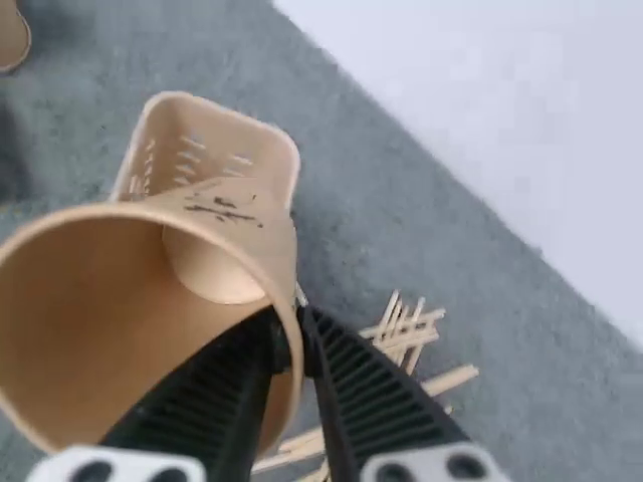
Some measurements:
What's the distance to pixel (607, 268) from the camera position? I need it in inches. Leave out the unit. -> 18.4
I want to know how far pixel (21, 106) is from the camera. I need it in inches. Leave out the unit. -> 13.6
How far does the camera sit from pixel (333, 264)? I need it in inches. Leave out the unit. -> 15.9
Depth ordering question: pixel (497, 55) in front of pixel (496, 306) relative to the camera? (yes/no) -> yes
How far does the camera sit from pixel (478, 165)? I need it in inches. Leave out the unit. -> 18.3
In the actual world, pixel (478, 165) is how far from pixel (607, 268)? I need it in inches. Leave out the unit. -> 6.6
